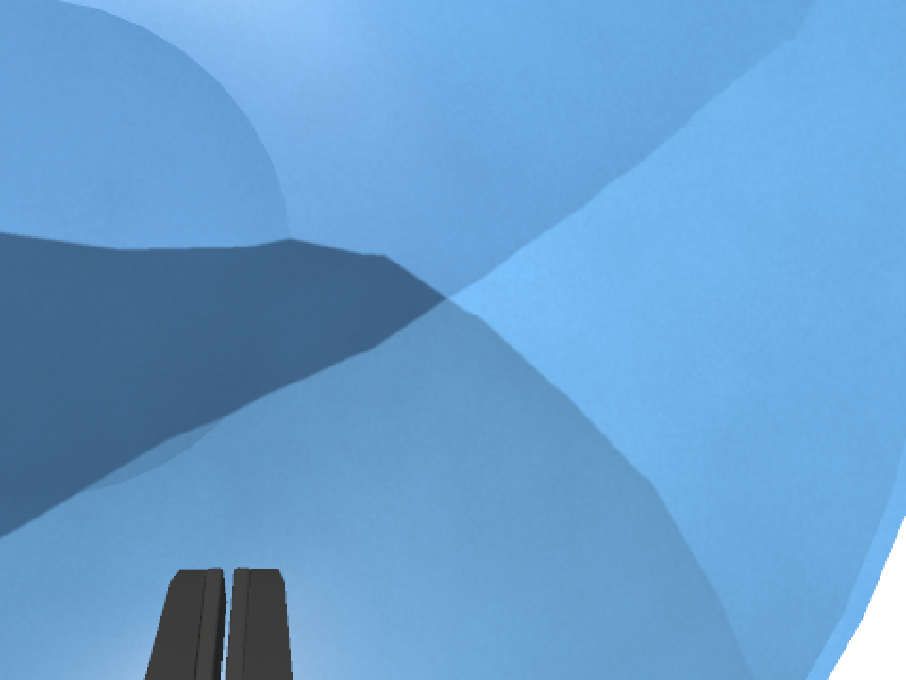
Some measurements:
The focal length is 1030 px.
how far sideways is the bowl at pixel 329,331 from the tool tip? 0.9 cm to the right
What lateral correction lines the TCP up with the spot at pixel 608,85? 4.5 cm to the right
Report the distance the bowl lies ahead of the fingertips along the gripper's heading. 6.5 cm
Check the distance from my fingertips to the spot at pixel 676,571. 6.6 cm
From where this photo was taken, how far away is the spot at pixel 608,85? 12.9 cm
